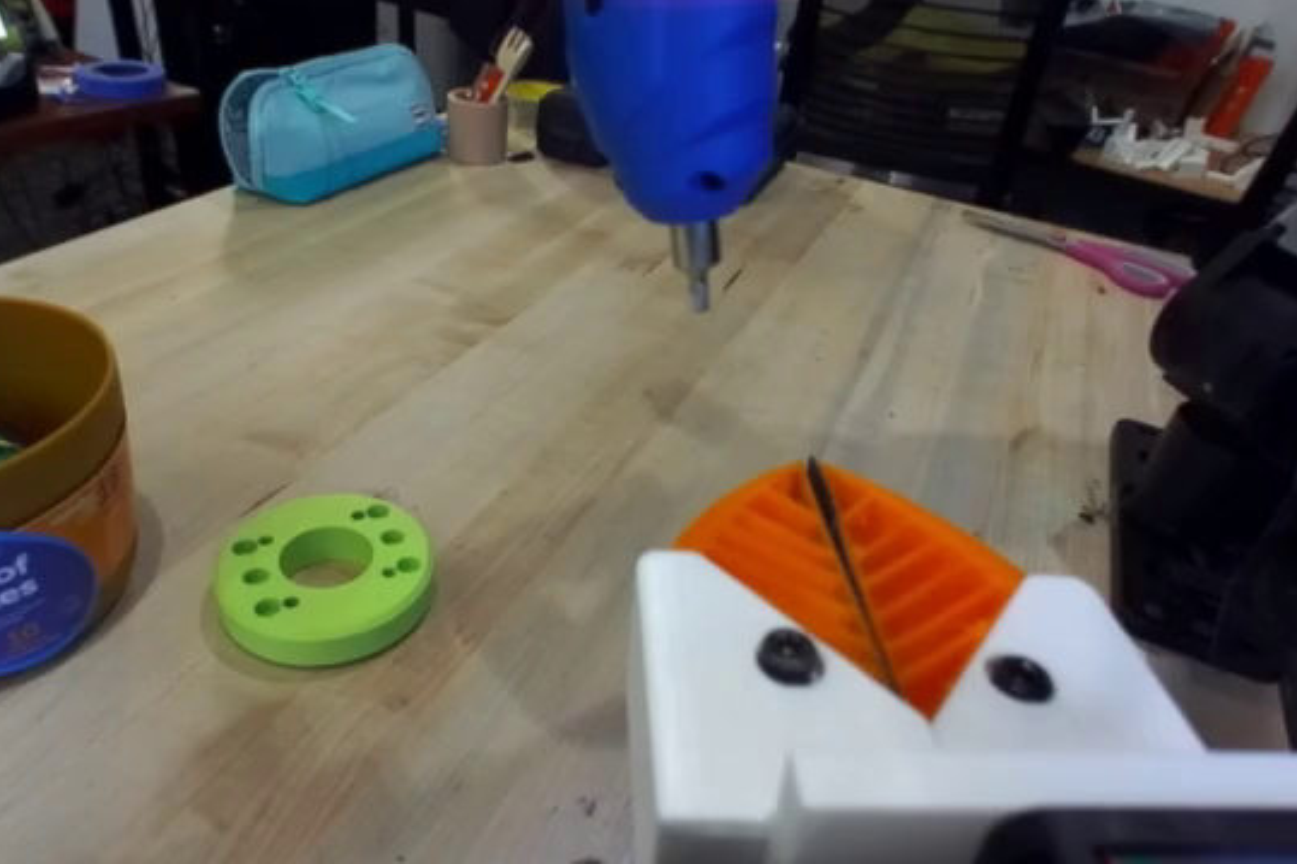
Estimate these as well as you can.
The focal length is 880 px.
the blue pouch at (326, 119) width estimate (mm): 110
camera-to-blue pouch at (326, 119) distance (mm): 716
spatial distance the blue pouch at (326, 119) to the lime-green perforated disc at (323, 576) (mm): 481
